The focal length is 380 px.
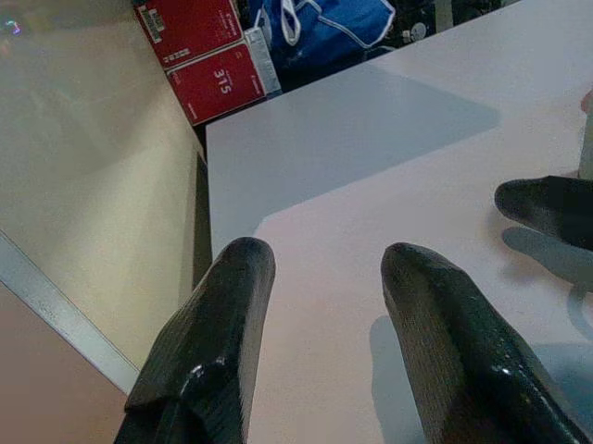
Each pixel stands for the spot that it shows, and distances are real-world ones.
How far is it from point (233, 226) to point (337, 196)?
0.10 meters

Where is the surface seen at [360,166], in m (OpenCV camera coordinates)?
(0.060, -0.054, 0.369)

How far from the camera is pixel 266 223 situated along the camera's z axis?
1.121 ft

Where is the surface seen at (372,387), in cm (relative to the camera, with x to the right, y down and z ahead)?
(3.6, 8.3, 18.8)

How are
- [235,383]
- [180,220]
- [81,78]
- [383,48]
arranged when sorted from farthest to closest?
[383,48] → [180,220] → [81,78] → [235,383]

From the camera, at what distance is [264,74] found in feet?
2.34

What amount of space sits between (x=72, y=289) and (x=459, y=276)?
0.19 m

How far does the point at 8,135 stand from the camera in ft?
0.64

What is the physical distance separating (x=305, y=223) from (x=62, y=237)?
179 millimetres

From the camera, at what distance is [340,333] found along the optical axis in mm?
220

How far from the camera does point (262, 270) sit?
86 mm

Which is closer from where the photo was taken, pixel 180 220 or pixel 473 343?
pixel 473 343

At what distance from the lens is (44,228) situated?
0.19 m

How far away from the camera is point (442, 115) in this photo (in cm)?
40.0

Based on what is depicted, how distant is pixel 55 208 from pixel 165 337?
18.4 cm

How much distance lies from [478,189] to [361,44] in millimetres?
595

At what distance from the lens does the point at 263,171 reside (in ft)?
1.42

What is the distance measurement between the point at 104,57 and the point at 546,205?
417 millimetres

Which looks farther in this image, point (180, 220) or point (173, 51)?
point (173, 51)

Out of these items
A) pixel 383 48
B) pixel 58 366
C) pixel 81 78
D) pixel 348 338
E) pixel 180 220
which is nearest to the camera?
pixel 58 366

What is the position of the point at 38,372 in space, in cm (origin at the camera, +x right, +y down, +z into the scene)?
(-12.1, 7.0, 17.4)

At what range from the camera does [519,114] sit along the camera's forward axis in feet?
1.15
